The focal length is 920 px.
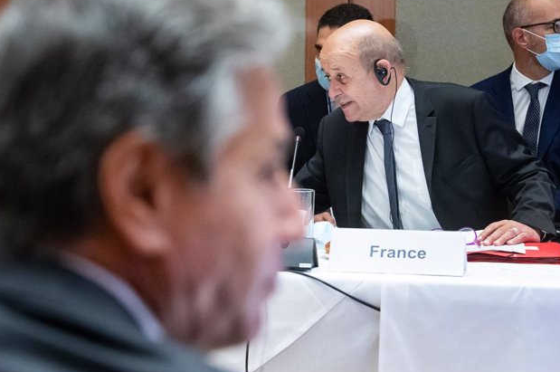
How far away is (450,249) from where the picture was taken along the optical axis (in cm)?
177

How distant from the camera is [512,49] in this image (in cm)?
371

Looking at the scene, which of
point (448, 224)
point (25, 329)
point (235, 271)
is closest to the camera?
point (25, 329)

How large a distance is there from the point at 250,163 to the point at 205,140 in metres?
0.04

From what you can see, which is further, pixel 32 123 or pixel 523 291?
pixel 523 291

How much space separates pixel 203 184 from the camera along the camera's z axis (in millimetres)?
478

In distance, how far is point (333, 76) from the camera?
290 cm

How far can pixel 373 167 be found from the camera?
276cm

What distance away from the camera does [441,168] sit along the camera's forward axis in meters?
2.69

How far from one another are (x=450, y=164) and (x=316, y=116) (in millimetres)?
1023

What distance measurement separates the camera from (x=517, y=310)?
166cm

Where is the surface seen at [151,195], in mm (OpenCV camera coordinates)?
(-66, 5, 472)

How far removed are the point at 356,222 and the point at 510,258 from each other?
774mm

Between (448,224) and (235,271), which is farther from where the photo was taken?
(448,224)

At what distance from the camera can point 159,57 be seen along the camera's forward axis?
1.49 feet

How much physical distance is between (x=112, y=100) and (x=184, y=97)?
36 mm

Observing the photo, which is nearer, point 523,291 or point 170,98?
point 170,98

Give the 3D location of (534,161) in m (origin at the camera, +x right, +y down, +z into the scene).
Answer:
(0.74, -0.07, 2.69)

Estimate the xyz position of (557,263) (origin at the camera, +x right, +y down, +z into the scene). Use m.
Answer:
(0.59, 0.17, 1.96)

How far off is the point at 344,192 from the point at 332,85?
0.35 metres

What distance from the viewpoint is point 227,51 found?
0.47 m

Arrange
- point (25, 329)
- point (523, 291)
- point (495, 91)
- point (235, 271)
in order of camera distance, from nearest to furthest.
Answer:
point (25, 329)
point (235, 271)
point (523, 291)
point (495, 91)
